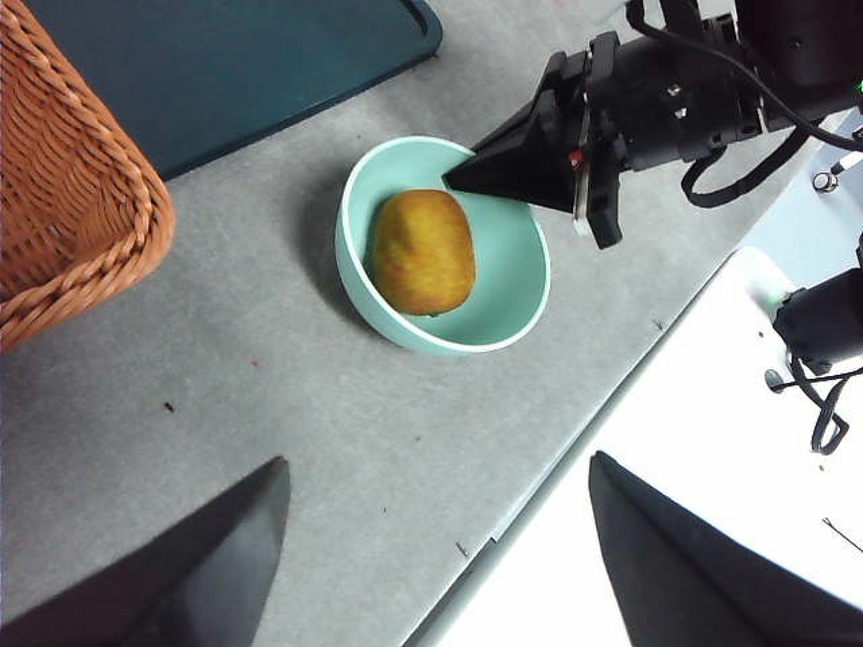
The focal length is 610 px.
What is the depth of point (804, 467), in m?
0.44
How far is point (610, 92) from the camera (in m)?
0.29
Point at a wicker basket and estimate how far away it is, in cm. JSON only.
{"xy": [66, 190], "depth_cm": 26.5}
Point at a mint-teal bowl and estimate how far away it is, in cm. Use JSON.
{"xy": [519, 289], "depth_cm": 33.5}
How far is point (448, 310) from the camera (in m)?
0.34
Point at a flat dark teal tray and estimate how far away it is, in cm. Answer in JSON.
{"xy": [215, 66], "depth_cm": 34.9}
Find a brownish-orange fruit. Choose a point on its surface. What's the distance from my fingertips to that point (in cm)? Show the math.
Where the fingertips would meet: at (446, 471), depth ≈ 12.3 cm
Brownish-orange fruit: at (424, 254), depth ≈ 31.5 cm
Forward = object depth - fingertip depth = 31.5 - 12.3 = 19.2 cm
Right of the fingertips ≈ -1.0 cm
Down from the fingertips ≈ -6.6 cm
Straight-line distance = √(forward² + right² + down²) = √(19.2² + (-1.0)² + (-6.6)²) = 20.3 cm
